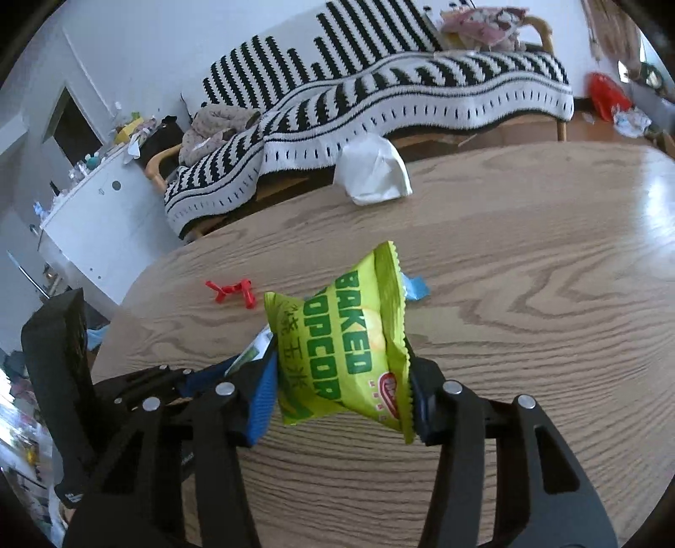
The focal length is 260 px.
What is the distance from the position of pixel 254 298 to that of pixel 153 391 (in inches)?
5.34

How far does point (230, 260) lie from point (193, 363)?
145 mm

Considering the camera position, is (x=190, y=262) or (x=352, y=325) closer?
(x=352, y=325)

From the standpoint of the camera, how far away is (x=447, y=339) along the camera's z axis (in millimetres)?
149

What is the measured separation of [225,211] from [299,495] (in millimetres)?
947

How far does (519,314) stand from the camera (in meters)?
0.135

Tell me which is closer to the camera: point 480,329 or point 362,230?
point 480,329

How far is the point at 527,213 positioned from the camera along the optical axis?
0.580 feet

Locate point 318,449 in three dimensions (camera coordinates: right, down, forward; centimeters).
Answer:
(-1.3, 10.8, 13.5)

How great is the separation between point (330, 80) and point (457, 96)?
25.10 inches

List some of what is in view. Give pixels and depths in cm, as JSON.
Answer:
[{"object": "green popcorn bag", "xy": [342, 350], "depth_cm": 9.5}, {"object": "counter", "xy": [527, 295], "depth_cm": 13.9}]

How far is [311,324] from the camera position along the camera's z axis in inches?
4.06

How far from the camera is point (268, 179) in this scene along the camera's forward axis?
0.765m

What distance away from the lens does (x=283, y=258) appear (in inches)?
10.61

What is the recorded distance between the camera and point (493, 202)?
0.657 ft

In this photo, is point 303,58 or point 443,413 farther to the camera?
point 303,58

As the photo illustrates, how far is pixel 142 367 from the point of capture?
26.4 cm

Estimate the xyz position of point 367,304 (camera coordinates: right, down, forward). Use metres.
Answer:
(0.011, 0.011, 0.103)
